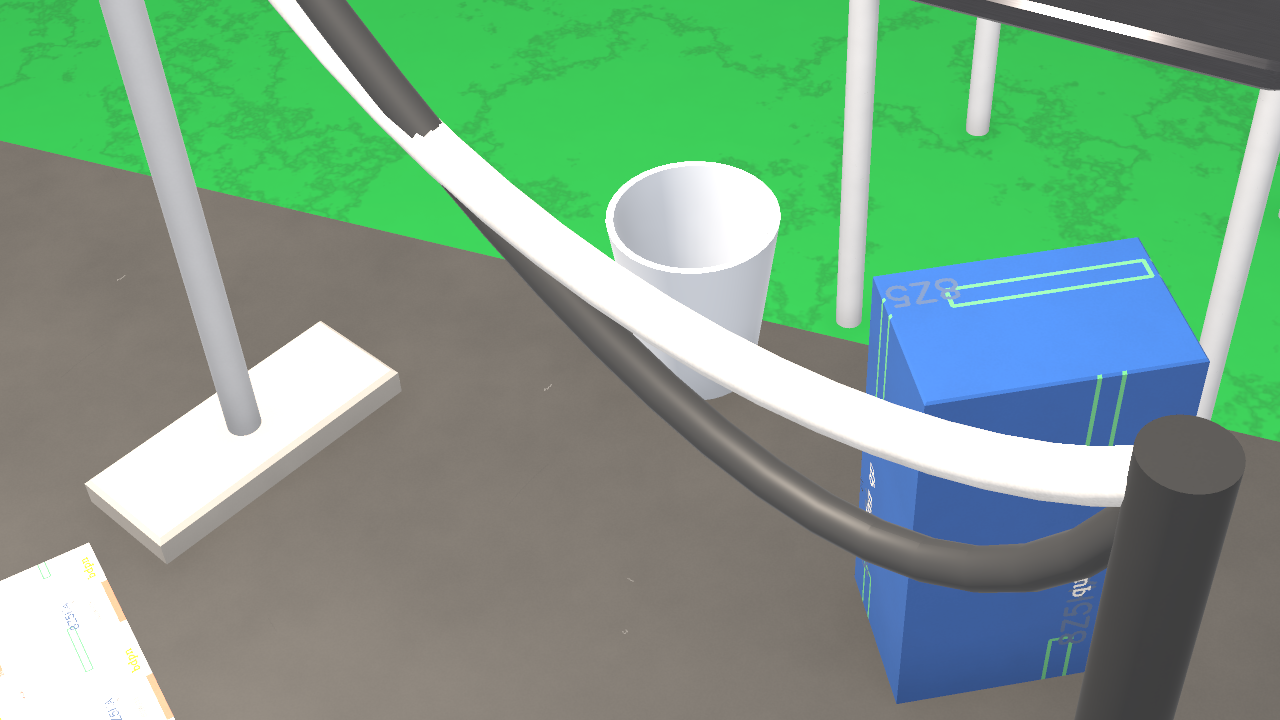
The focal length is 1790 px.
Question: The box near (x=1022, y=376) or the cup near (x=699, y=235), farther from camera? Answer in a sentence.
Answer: The cup is the farther one.

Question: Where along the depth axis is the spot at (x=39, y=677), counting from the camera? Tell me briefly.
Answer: Roughly 66.6 cm from the viewpoint.

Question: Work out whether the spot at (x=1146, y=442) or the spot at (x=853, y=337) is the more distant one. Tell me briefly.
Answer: Probably the spot at (x=853, y=337).

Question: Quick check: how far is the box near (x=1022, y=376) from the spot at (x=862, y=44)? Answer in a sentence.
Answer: It's about 119.0 cm.

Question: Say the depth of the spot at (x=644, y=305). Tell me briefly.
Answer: Estimated at 46.9 cm.

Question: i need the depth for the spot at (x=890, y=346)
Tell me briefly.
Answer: Close to 56.5 cm.

